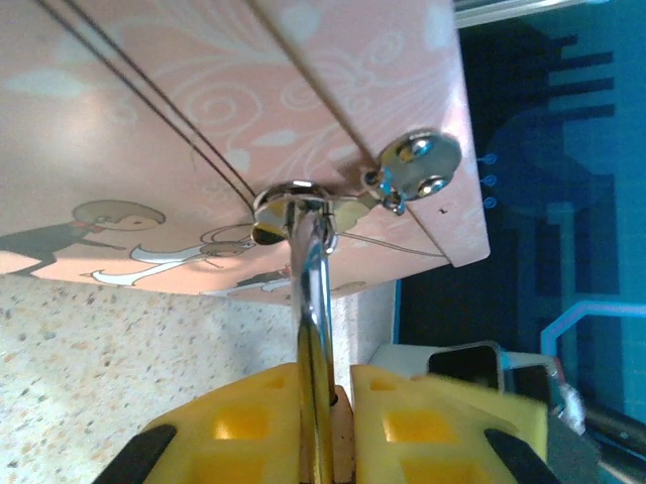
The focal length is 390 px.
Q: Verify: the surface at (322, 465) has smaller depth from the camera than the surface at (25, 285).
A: yes
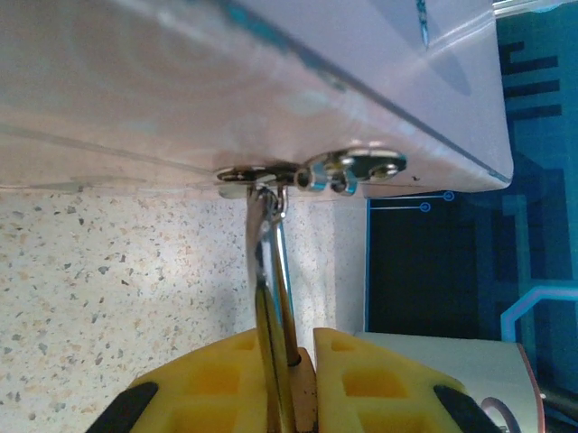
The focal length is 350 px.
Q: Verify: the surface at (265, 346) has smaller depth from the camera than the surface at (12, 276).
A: yes
